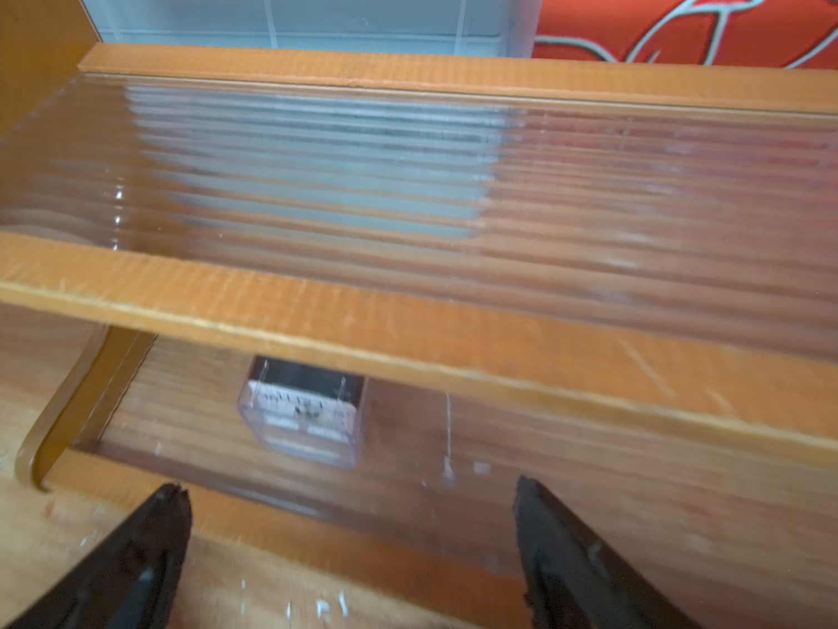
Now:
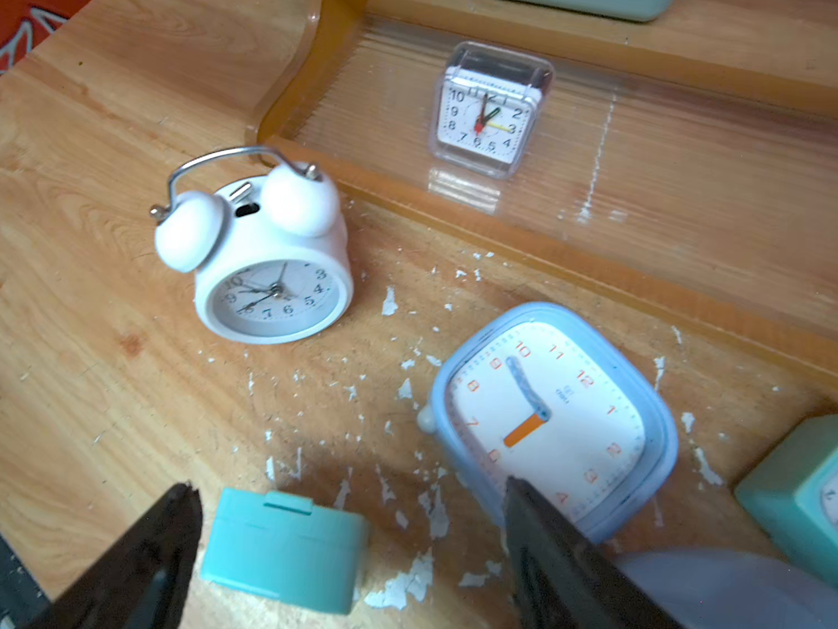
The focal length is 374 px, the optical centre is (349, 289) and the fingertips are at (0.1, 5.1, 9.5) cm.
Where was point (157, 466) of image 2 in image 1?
out of view
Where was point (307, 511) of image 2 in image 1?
out of view
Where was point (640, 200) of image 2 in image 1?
[498, 441]
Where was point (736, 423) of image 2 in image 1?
out of view
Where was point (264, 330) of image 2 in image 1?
out of view
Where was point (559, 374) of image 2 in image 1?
out of view
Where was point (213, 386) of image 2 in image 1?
out of view
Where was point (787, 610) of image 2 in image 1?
out of view
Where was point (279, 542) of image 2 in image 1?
out of view
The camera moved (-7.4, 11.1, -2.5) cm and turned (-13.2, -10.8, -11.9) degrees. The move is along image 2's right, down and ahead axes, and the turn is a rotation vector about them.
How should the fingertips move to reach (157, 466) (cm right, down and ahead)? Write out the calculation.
Same point in image 1: out of view, so can't triangulate
Depth by eye ≈ 22.0 cm
Right of the camera ≈ -11.3 cm
Down from the camera ≈ 9.7 cm
From the fingertips = (right, down, depth) − fingertips = (-11.3, 9.7, 22.0) − (0.1, 5.1, 9.5) = (-11.4, 4.6, 12.5) cm
Between the fingers? no
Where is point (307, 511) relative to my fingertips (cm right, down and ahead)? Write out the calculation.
Same point in image 1: out of view, so can't triangulate
Depth by eye ≈ 14.7 cm
Right of the camera ≈ -1.6 cm
Down from the camera ≈ 8.1 cm
From the fingertips = (right, down, depth) − fingertips = (-1.6, 8.1, 14.7) − (0.1, 5.1, 9.5) = (-1.7, 3.0, 5.2) cm
Between the fingers? no
